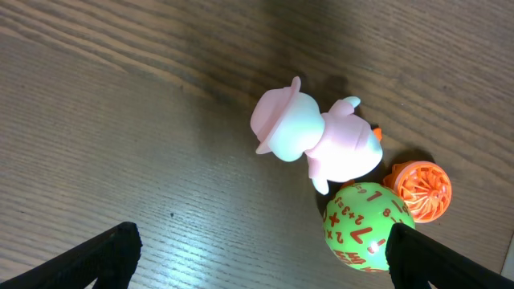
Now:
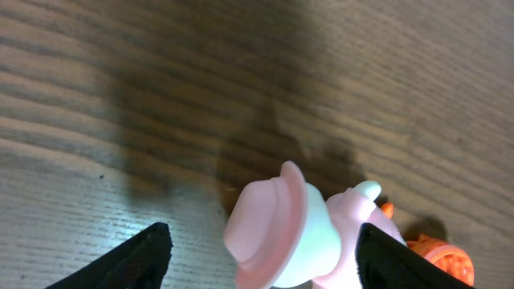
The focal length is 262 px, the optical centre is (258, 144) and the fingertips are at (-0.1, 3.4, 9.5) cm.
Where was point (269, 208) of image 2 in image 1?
[275, 101]
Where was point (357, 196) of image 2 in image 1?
[343, 102]
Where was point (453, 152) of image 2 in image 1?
[439, 97]
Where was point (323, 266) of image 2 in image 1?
[309, 140]
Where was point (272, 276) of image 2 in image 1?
[266, 136]
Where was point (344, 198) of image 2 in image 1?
[333, 106]
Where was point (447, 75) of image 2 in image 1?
[431, 36]
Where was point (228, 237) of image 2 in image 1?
[251, 120]
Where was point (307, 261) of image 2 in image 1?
[296, 134]
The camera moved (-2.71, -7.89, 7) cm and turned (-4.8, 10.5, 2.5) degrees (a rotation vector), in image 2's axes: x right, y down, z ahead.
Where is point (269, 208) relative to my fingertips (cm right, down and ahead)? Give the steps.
Match in image 1: (275, 101)
Lens distortion: small
Without the rotation = (275, 101) rotated by (4.8, -10.5, -2.5) degrees = (224, 78)
Shift in y = 78 - 208 = -130 px
Pixels from centre = 78 - 144 = -66 px
Depth = (focal length * move down - pixels from centre * move ahead) / shift = (262 * (-7.89) - (-66) * 7) / (-130) = (-2067.18 - (-462)) / (-130) = -1605.18 / (-130) = 12.3 cm
Right of the camera = (x - centre x) * depth / focal length = (269 - 258) * 12.3 / 262 = 0.5 cm
Down from the camera = (y - centre y) * depth / focal length = (208 - 144) * 12.3 / 262 = 3.0 cm
Offset = (right, down, depth) - fingertips = (0.5, 3.0, 12.3) - (-0.1, 3.4, 9.5) = (0.6, -0.4, 2.8) cm
Between the fingers? no
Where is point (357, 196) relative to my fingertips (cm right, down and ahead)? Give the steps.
Match in image 1: (343, 102)
Lens distortion: small
Without the rotation = (343, 102) rotated by (4.8, -10.5, -2.5) degrees = (291, 79)
Shift in y = 79 - 196 = -117 px
Pixels from centre = 79 - 144 = -65 px
Depth = (focal length * move down - pixels from centre * move ahead) / shift = (262 * (-7.89) - (-65) * 7) / (-117) = (-2067.18 - (-455)) / (-117) = -1612.18 / (-117) = 13.8 cm
Right of the camera = (x - centre x) * depth / focal length = (357 - 258) * 13.8 / 262 = 5.2 cm
Down from the camera = (y - centre y) * depth / focal length = (196 - 144) * 13.8 / 262 = 2.7 cm
Offset = (right, down, depth) - fingertips = (5.2, 2.7, 13.8) - (-0.1, 3.4, 9.5) = (5.3, -0.7, 4.3) cm
Between the fingers? no
